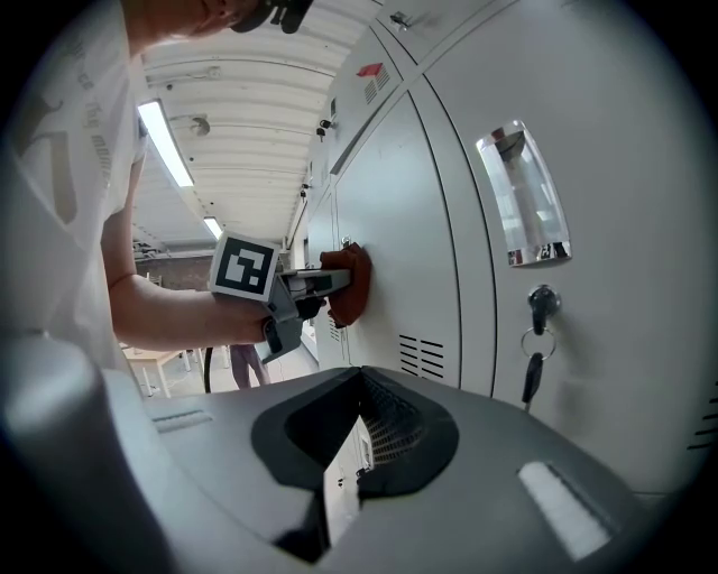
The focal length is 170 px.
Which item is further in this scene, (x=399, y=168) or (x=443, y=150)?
(x=399, y=168)

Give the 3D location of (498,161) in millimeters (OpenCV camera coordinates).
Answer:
(100, -90, 86)

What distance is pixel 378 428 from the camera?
0.270 ft

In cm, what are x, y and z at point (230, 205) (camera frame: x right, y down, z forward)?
(-226.6, -139.3, 234.9)

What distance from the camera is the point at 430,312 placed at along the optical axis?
16.0 centimetres

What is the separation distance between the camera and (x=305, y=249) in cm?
385.1

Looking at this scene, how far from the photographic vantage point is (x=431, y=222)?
0.151 metres

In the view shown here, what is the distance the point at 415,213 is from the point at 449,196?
0.140 ft

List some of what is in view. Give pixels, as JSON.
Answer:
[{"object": "key", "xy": [533, 376]}]

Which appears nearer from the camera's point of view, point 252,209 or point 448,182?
point 448,182

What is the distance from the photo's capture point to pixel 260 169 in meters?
1.809

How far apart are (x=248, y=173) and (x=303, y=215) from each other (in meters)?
1.233

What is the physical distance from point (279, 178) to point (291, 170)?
239mm

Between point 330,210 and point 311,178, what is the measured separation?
0.316 metres

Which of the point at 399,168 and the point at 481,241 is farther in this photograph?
the point at 399,168

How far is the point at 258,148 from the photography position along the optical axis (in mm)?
1458

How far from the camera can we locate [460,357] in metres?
0.130

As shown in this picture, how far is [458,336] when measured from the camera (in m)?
0.132
